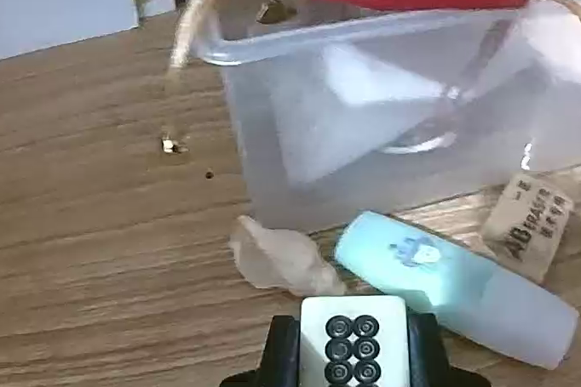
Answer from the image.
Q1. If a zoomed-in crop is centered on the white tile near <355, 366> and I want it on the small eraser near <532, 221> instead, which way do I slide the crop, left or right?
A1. Right

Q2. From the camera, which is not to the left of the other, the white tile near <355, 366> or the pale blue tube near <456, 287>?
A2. The pale blue tube

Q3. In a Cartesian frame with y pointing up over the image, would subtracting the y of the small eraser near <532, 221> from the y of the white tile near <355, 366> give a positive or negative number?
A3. Negative

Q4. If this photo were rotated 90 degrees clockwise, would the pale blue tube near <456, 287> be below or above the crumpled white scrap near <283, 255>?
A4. Below

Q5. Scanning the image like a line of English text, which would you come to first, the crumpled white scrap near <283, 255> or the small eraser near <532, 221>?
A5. The crumpled white scrap

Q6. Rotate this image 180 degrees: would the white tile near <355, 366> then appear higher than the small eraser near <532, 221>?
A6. Yes

